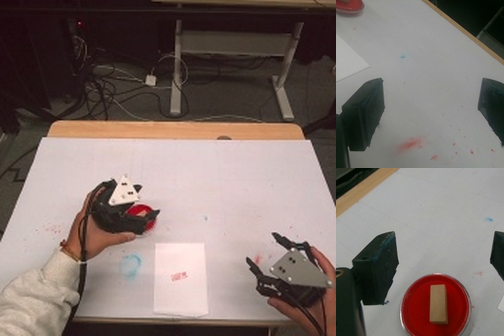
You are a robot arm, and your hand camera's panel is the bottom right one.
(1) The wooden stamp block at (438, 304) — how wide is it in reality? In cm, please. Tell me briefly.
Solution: The wooden stamp block at (438, 304) measures 1.6 cm across.
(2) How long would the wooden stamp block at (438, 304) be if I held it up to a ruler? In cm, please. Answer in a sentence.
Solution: Based on the photo, the length of the wooden stamp block at (438, 304) is estimated at 3.6 cm.
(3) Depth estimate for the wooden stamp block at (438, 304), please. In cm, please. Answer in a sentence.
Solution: From the look of it, the wooden stamp block at (438, 304) is 14.5 cm from the camera.
